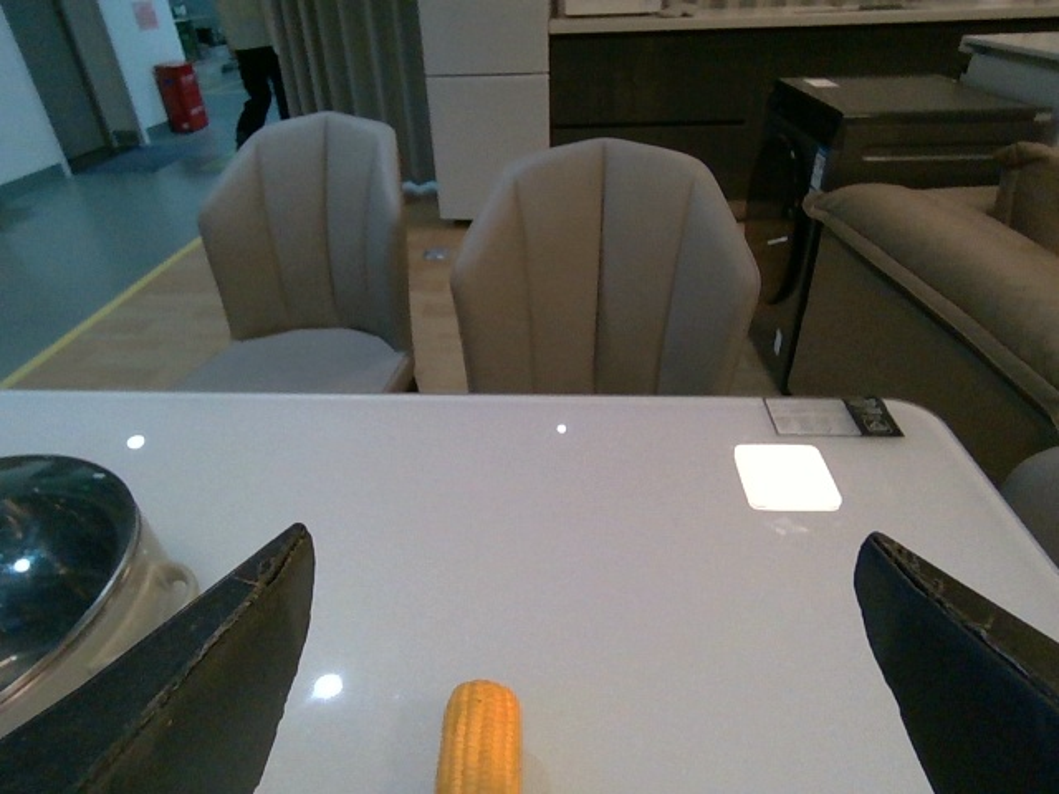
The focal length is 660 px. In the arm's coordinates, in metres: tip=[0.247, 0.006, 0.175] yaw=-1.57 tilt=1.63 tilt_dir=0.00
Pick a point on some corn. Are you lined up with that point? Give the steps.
Corn: pixel (482, 735)
Going straight down, the gripper lands: below the picture
Offset right in the picture ~ -0.044 m
Offset up in the picture ~ 0.166 m
Picture right, in the arm's axes = (cos(yaw), sin(yaw)) = (cos(-1.57), sin(-1.57)) = (0.001, -1.000)
Picture up, in the arm's axes = (-sin(yaw), cos(yaw)) = (1.000, 0.001)
Move = offset right * picture right + offset up * picture up = -0.044 * (0.001, -1.000) + 0.166 * (1.000, 0.001) = (0.166, 0.044) m
Target = tip + move = (0.247, 0.006) + (0.166, 0.044) = (0.413, 0.050) m
Length of the move = sqrt(0.166**2 + 0.044**2) = 0.172 m
Lined up (within 0.02 m)? 0.172 >= 0.02, so no
